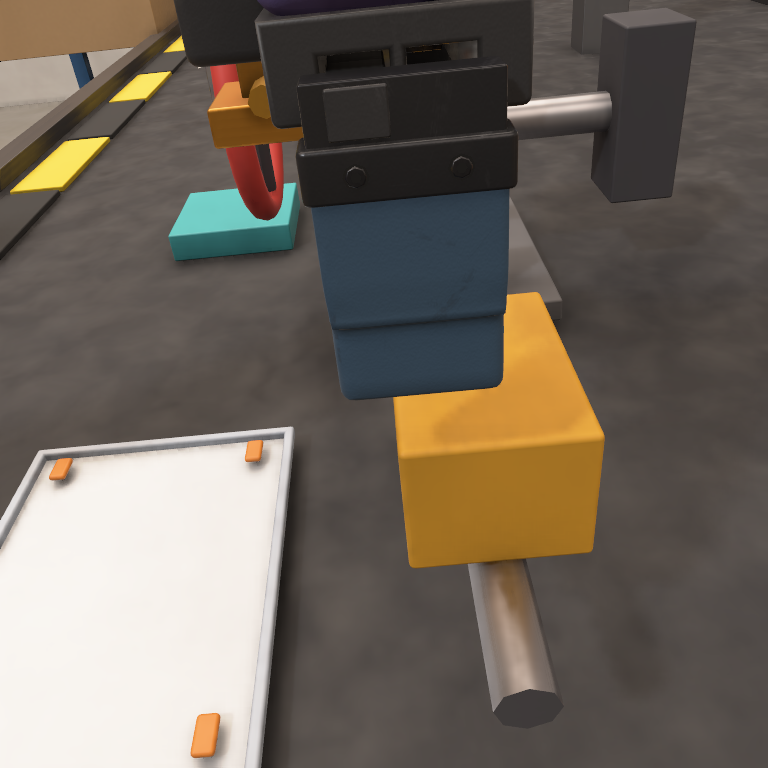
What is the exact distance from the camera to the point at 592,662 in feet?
1.07

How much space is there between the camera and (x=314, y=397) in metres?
0.51

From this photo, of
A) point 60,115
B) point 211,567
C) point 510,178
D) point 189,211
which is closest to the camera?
point 510,178

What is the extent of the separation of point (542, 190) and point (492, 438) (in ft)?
2.11

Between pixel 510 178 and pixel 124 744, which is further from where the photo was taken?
pixel 124 744

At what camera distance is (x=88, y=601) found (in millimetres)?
367

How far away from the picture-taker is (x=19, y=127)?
191.23 inches

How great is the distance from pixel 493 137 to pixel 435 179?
0.01 m

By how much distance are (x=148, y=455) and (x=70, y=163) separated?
71.8 cm

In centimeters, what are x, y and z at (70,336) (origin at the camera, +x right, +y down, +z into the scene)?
(-26.8, -4.1, 61.9)

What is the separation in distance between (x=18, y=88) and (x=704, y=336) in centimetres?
604.5

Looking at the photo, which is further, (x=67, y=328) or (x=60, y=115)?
(x=60, y=115)

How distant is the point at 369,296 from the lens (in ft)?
0.50

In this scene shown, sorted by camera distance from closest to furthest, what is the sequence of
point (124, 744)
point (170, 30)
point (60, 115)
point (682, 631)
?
point (124, 744) → point (682, 631) → point (60, 115) → point (170, 30)

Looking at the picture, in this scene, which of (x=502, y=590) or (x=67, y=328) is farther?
(x=67, y=328)

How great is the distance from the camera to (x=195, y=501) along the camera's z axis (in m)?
0.42

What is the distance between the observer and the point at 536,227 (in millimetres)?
717

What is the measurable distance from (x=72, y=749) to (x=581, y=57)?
52.61 inches

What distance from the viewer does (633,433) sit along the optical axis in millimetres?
450

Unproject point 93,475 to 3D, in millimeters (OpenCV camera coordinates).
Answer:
(-180, 57, 448)

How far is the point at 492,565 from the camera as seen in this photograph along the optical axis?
0.24 metres

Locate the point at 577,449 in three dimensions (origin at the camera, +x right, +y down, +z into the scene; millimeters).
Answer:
(56, 19, 209)

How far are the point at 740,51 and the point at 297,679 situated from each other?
4.306ft
